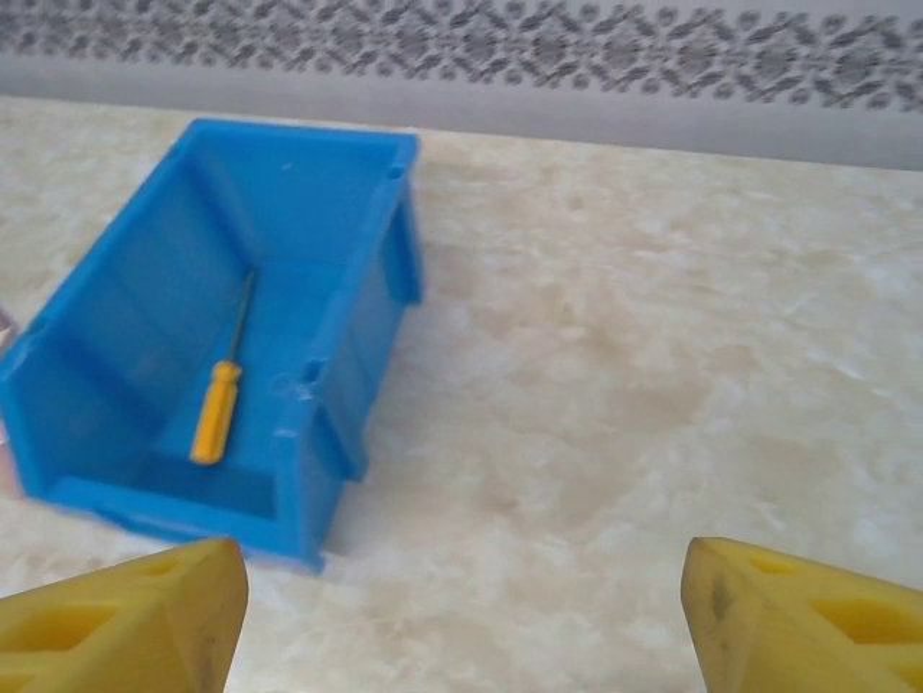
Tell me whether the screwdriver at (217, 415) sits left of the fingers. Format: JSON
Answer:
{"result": true}
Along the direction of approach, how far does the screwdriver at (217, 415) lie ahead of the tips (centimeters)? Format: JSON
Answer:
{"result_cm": 22.6}
